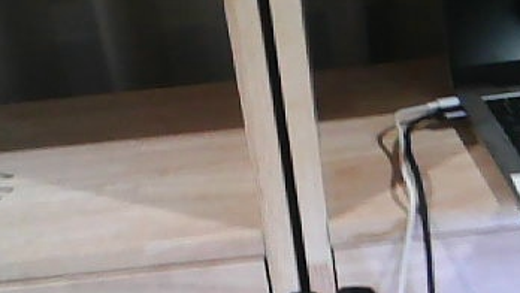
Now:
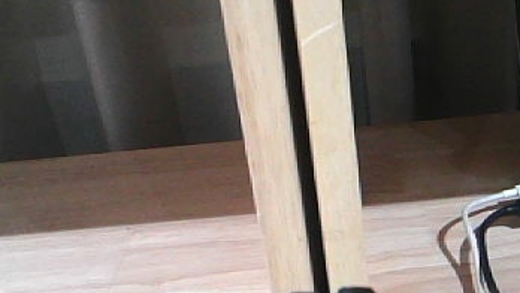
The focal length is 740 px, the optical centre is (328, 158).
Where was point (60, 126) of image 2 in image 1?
[73, 77]
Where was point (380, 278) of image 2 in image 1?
[332, 163]
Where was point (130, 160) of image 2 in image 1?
[134, 99]
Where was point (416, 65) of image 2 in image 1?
[370, 22]
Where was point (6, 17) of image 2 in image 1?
out of view
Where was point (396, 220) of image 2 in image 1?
[347, 129]
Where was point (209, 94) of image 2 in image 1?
[198, 50]
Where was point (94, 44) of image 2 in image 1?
[102, 6]
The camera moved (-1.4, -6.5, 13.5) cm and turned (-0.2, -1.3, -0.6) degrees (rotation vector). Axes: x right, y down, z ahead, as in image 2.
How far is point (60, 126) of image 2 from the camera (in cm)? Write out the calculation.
In image 1: (73, 77)
Lens distortion: small
Without the rotation = (73, 77) rotated by (0.2, 1.3, 0.6) degrees = (92, 72)
Shift in y = 72 - 126 = -54 px
Pixels from centre = 72 - 158 = -86 px
Depth = (focal length * move down - pixels from centre * move ahead) / shift = (740 * (-6.5) - (-86) * 13.5) / (-54) = (-4810 - (-1161)) / (-54) = -3649 / (-54) = 67.6 cm
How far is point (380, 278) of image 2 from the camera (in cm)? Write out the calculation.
In image 1: (332, 163)
Lens distortion: small
Without the rotation = (332, 163) rotated by (0.2, 1.3, 0.6) degrees = (349, 161)
Shift in y = 161 - 278 = -117 px
Pixels from centre = 161 - 158 = 3 px
Depth = (focal length * move down - pixels from centre * move ahead) / shift = (740 * (-6.5) - 3 * 13.5) / (-117) = (-4810 - 40.5) / (-117) = -4850.5 / (-117) = 41.5 cm
